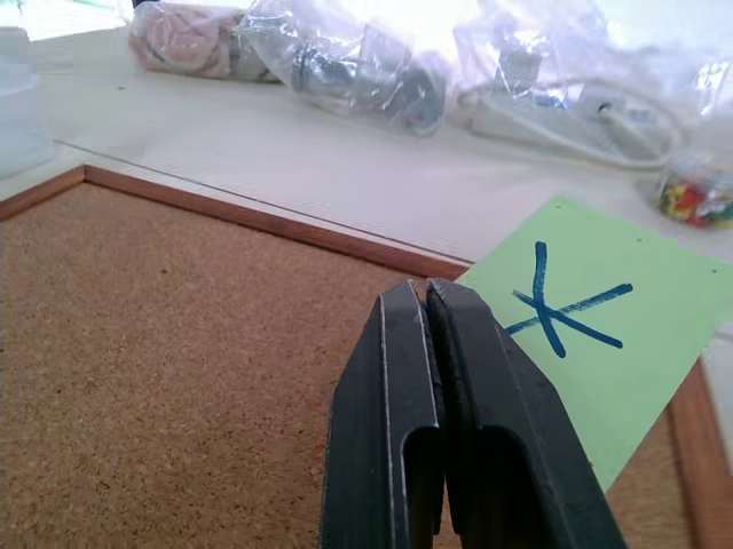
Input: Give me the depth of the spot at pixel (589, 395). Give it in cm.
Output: 9.6 centimeters or so.
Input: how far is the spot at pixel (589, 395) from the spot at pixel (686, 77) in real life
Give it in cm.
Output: About 41.0 centimeters.
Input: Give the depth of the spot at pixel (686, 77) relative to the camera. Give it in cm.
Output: Close to 37.7 centimeters.
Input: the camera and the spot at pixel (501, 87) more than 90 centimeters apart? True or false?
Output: False
